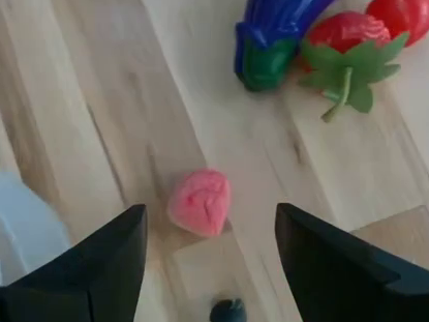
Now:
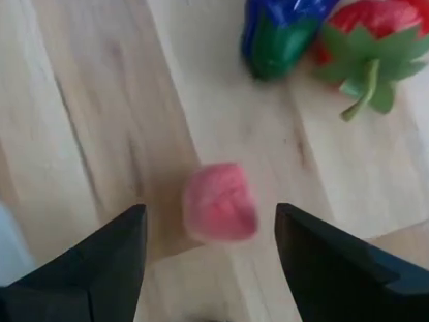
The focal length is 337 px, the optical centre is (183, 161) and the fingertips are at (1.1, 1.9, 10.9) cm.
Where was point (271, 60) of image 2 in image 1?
[260, 76]
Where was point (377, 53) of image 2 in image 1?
[349, 62]
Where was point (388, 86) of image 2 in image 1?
[367, 88]
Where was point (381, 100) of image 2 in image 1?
[361, 102]
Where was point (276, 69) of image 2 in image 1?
[267, 83]
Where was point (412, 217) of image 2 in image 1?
[406, 204]
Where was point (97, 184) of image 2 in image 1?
[124, 189]
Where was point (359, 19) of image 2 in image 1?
[329, 35]
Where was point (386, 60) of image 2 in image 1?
[358, 67]
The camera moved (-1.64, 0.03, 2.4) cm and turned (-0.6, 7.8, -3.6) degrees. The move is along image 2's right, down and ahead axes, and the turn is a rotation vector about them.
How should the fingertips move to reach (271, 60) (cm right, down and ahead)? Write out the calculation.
Match in image 1: (260, 76)
Lens distortion: small
Without the rotation = (260, 76) rotated by (0.6, -7.8, 3.6) degrees = (218, 78)
Parallax in x = 218 - 271 = -53 px
Pixels from centre = 218 - 183 = 35 px
Depth = (focal length × move right - pixels from centre × move ahead) / parallax = (337 × (-1.64) - 35 × 2.4) / (-53) = (-552.68 - 84) / (-53) = -636.68 / (-53) = 12.0 cm
Right of the camera = (x - centre x) × depth / focal length = (271 - 183) × 12.0 / 337 = 3.1 cm
Down from the camera = (y - centre y) × depth / focal length = (60 - 161) × 12.0 / 337 = -3.6 cm
From the fingertips = (right, down, depth) - fingertips = (3.1, -3.6, 12.0) - (1.1, 1.9, 10.9) = (2.0, -5.5, 1.1) cm
Between the fingers? no
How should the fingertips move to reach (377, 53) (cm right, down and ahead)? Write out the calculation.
Match in image 1: (349, 62)
Lens distortion: small
Without the rotation = (349, 62) rotated by (0.6, -7.8, 3.6) degrees = (301, 72)
Parallax in x = 301 - 377 = -76 px
Pixels from centre = 301 - 183 = 118 px
Depth = (focal length × move right - pixels from centre × move ahead) / parallax = (337 × (-1.64) - 118 × 2.4) / (-76) = (-552.68 - 283.2) / (-76) = -835.88 / (-76) = 11.0 cm
Right of the camera = (x - centre x) × depth / focal length = (377 - 183) × 11.0 / 337 = 6.3 cm
Down from the camera = (y - centre y) × depth / focal length = (53 - 161) × 11.0 / 337 = -3.5 cm
From the fingertips = (right, down, depth) - fingertips = (6.3, -3.5, 11.0) - (1.1, 1.9, 10.9) = (5.2, -5.4, 0.1) cm
Between the fingers? no
